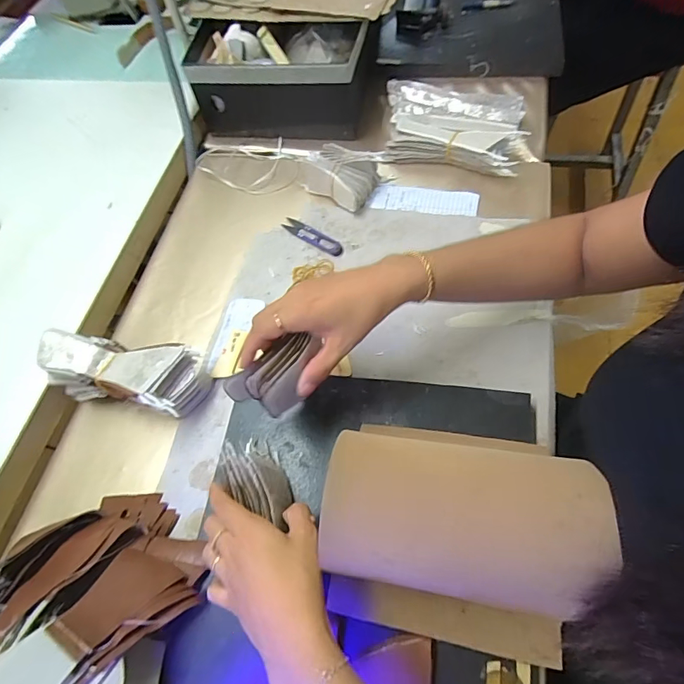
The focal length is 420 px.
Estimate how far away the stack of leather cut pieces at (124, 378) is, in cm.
47.0
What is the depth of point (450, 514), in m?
0.253
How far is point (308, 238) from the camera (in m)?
0.568
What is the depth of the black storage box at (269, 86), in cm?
64.5
